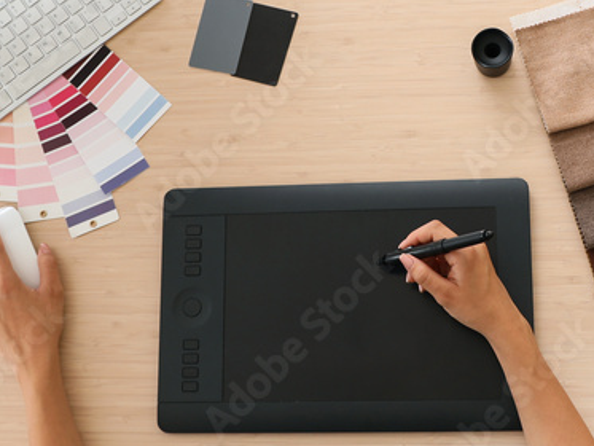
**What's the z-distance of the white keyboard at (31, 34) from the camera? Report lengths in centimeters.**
123.4

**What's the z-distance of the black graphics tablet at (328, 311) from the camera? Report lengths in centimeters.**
113.7

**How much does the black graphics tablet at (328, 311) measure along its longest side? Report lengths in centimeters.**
38.4

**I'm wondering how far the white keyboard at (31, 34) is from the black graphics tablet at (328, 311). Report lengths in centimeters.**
46.2

